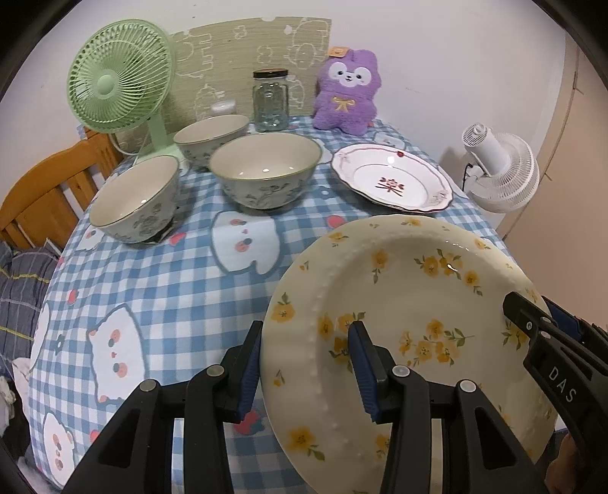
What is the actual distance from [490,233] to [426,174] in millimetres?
138

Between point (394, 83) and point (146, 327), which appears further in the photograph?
point (394, 83)

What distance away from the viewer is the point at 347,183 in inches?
10.28

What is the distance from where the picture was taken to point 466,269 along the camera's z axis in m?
0.148

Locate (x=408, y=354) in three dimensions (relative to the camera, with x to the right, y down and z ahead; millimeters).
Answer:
(62, 54, 126)

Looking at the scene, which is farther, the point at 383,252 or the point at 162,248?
the point at 162,248

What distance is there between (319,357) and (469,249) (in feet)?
0.455

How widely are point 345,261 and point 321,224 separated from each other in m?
0.128

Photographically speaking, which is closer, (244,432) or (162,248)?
(244,432)

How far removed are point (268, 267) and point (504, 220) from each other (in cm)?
132.5

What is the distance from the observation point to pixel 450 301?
14.5 cm

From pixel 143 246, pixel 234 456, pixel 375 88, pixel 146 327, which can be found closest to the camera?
pixel 234 456

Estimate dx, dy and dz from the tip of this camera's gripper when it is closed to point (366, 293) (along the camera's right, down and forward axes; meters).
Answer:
(0.038, -0.017, 0.014)

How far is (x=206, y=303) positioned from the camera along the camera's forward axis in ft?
0.653

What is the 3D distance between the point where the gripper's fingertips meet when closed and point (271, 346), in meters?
0.033

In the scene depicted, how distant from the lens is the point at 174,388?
6.9 centimetres

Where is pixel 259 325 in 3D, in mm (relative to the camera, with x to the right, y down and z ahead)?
(-23, 29, 109)

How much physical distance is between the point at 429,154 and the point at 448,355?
75.3 cm

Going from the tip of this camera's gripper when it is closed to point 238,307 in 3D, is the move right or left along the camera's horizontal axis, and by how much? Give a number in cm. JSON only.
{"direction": "left", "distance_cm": 6.0}

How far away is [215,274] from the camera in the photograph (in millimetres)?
218

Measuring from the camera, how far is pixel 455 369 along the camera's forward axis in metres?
0.116

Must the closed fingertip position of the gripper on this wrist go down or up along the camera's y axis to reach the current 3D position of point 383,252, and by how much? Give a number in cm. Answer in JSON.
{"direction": "up", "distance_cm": 4.3}

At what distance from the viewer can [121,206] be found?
222 mm

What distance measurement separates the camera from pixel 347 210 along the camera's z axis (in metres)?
0.281

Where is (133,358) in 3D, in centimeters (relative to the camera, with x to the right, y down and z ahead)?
(-16.0, 8.5, 15.9)

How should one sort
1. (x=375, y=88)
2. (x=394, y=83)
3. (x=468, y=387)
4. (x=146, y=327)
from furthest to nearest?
(x=394, y=83)
(x=375, y=88)
(x=146, y=327)
(x=468, y=387)

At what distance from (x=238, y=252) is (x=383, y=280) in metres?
0.149
